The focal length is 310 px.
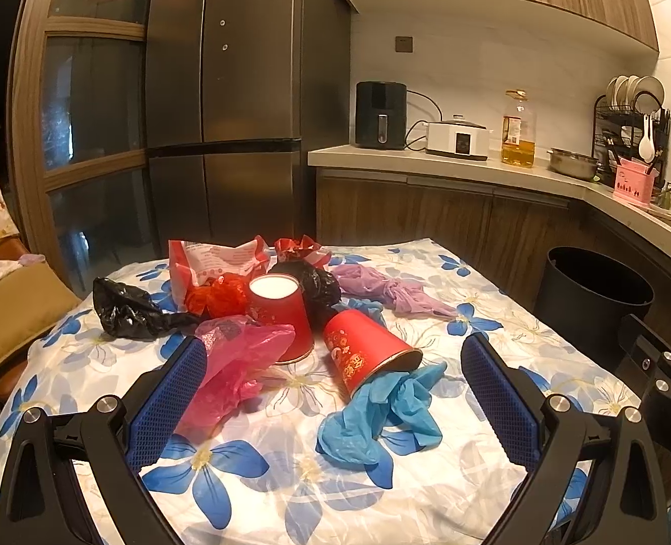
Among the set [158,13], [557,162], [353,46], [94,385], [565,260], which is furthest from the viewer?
[353,46]

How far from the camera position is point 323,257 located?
450mm

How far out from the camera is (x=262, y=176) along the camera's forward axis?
3.225 ft

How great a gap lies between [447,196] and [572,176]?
2.332 ft

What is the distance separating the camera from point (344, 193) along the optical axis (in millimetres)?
1071

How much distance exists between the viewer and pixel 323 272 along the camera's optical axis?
360 millimetres

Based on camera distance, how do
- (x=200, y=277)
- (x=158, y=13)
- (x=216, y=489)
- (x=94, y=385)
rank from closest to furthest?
(x=216, y=489)
(x=94, y=385)
(x=200, y=277)
(x=158, y=13)

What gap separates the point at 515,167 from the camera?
3.352 ft

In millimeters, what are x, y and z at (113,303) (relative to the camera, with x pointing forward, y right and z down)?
(311, -273, 43)

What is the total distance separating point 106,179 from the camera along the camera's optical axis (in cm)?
99.3

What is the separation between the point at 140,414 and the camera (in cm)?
6.4

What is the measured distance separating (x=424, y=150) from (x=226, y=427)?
135.0cm

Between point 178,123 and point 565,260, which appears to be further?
point 178,123

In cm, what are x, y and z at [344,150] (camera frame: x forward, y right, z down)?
(108.3, 3.2, -44.8)

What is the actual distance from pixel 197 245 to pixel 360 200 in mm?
752

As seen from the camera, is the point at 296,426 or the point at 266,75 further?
the point at 266,75

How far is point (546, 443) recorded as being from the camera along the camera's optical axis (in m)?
0.054

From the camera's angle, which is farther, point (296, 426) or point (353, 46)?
point (353, 46)

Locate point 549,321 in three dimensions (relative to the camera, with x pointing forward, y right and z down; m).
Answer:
(0.406, 0.342, 0.084)

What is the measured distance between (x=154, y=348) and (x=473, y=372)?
344 mm

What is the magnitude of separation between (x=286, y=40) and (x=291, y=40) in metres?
0.018

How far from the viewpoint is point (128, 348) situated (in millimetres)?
304

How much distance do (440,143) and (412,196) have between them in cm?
33.3
